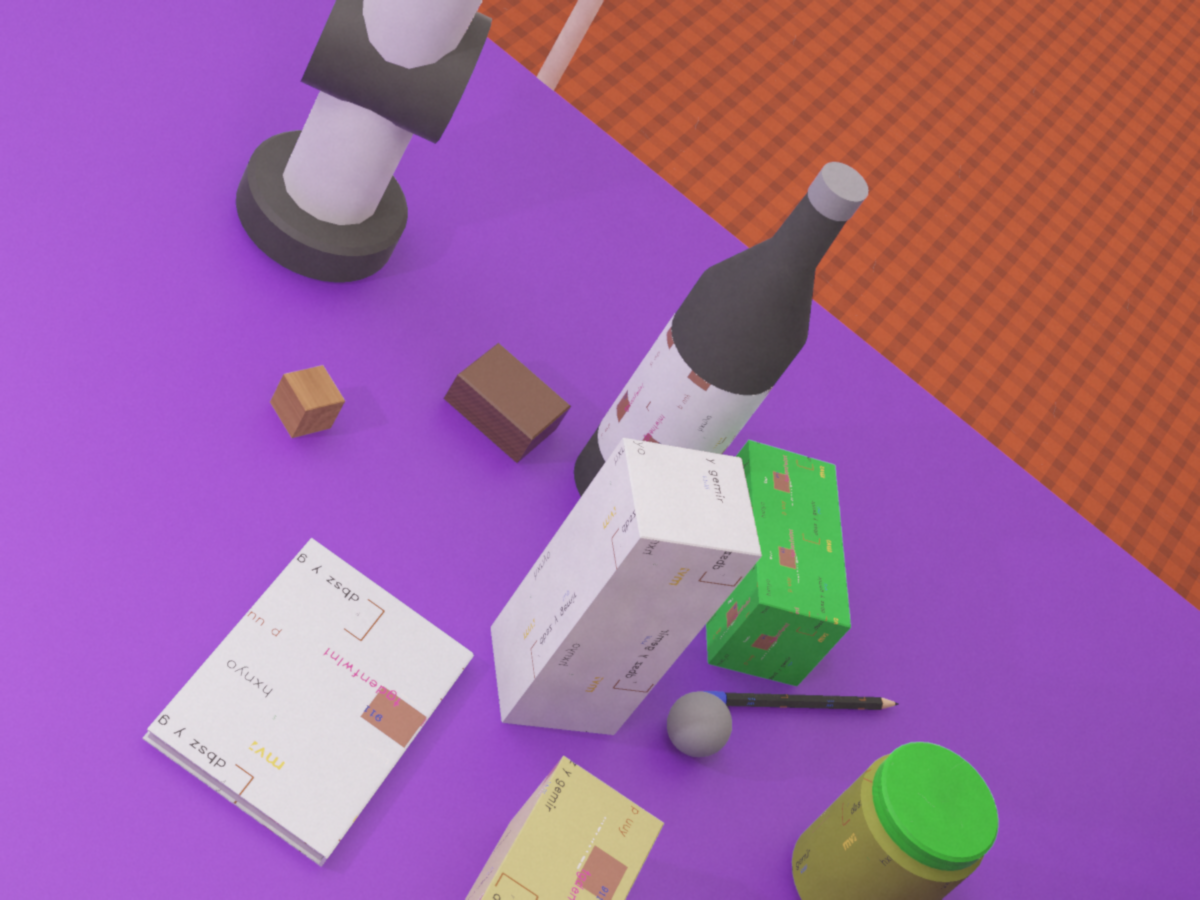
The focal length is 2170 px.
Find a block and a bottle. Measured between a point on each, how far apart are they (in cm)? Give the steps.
Block: at (507, 402), depth ≈ 140.8 cm
Bottle: at (729, 335), depth ≈ 128.8 cm
Gap across the image ≈ 14.2 cm
Depth gap = 140.8 − 128.8 = 12.0 cm
Straight-line distance = √(gap across the image² + depth gap²) = √(14.2² + 12.0²) = 18.6 cm
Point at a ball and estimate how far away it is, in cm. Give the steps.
Pixel: (699, 724)
Edge pixels: (667, 724), (731, 724)
Apparent size = 731 − 667 = 64 px
Real size ≈ 3.9 cm
Distance = focal length × real size ÷ apparent size = 2170 × 3.9 ÷ 64 = 132.2 cm
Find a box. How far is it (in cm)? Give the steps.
Pixel: (789, 574)
Edge pixels: (769, 678), (808, 457)
Apparent size = √((808 − 769)² + (678 − 457)²) = 224 px
Real size ≈ 14.9 cm
Distance = focal length × real size ÷ apparent size = 2170 × 14.9 ÷ 224 = 144.3 cm
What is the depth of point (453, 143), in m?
1.58
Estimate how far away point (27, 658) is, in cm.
117.9
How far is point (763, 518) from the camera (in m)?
1.38
